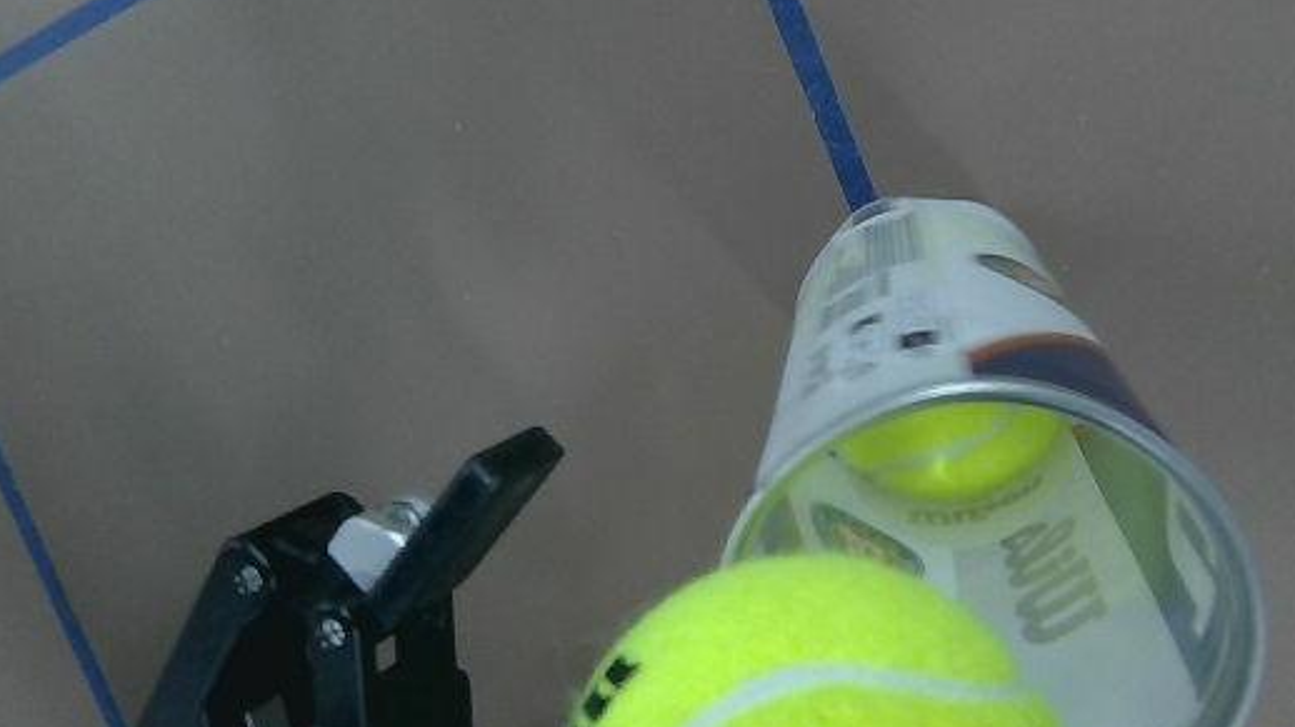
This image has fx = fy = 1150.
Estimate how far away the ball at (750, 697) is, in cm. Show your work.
Actual size: about 5.8 cm
Edge pixels: (583, 697), (1038, 697)
Size in pixels = 1038 - 583 = 455 px
Depth = focal length * actual size / size in pixels = 1150 * 5.8 / 455 = 14.7 cm
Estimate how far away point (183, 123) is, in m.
0.448
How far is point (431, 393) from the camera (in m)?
0.437
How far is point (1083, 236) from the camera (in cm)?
35.9
